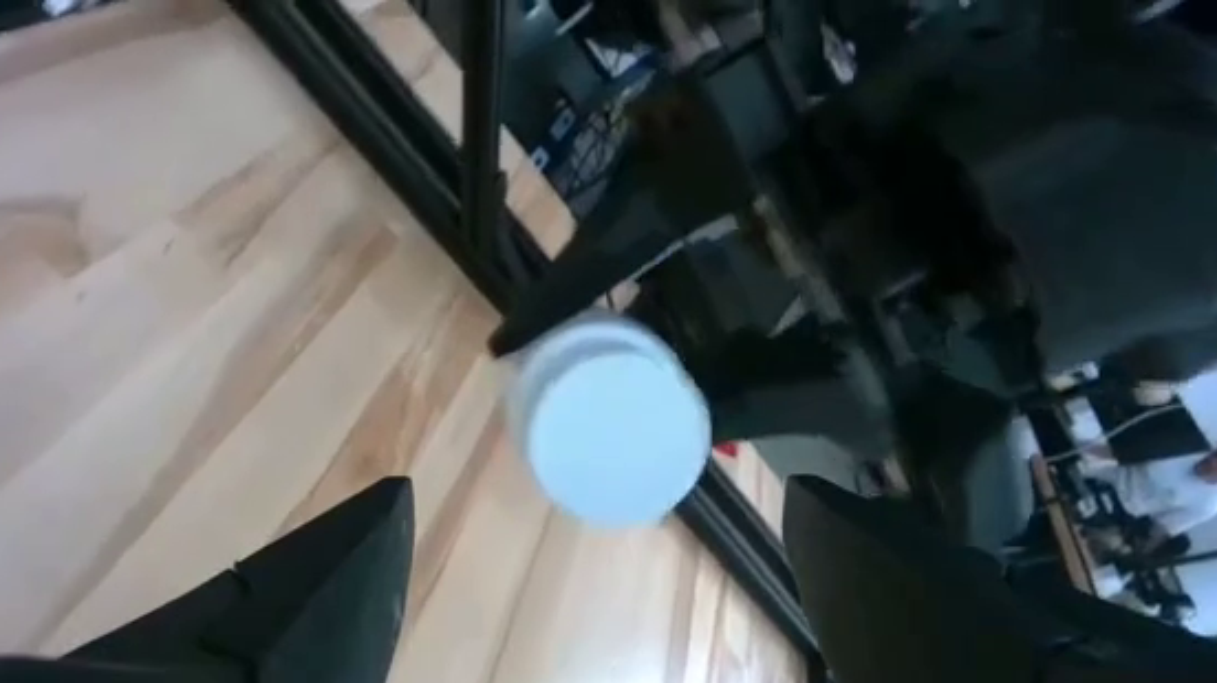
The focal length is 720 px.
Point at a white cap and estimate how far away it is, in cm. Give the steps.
Position in the image: (609, 417)
Endpoints: (563, 326), (659, 518)
Apparent span = sqrt((659 - 563)^2 + (518 - 326)^2) = 215 px
Physical span: about 4.4 cm
Distance from the camera = focal length * physical span / apparent span = 720 * 4.4 / 215 = 14.7 cm
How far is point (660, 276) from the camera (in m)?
0.48
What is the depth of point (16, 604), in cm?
23.9
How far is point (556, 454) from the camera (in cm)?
14.1
